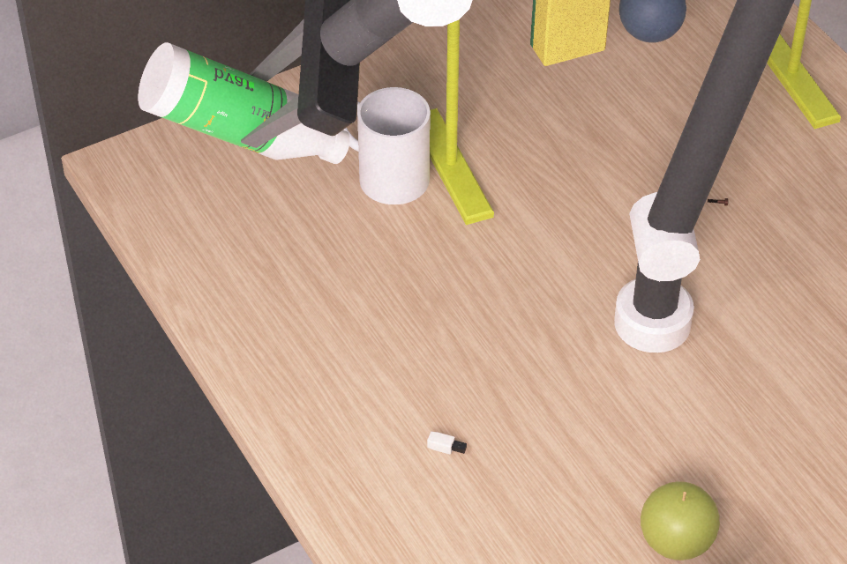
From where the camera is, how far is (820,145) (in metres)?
2.100

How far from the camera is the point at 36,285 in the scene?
10.291ft

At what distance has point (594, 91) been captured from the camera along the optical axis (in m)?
2.154

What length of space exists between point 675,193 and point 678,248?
6.0cm

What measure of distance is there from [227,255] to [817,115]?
0.634 metres

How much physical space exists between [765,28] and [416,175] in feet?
1.619

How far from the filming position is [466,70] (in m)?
2.175

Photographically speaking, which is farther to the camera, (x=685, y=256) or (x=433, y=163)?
(x=433, y=163)

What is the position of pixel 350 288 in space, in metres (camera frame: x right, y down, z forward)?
(-0.071, 0.006, 1.969)

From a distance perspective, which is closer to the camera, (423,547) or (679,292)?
(423,547)

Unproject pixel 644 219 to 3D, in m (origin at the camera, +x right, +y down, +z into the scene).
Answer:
(0.200, -0.056, 1.830)

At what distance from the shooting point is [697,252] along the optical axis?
5.962 ft

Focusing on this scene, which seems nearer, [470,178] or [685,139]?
[685,139]

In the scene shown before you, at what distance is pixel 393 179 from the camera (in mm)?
2016

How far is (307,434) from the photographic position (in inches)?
72.89

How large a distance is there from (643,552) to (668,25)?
0.538m

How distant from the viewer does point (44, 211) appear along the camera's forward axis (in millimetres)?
3241
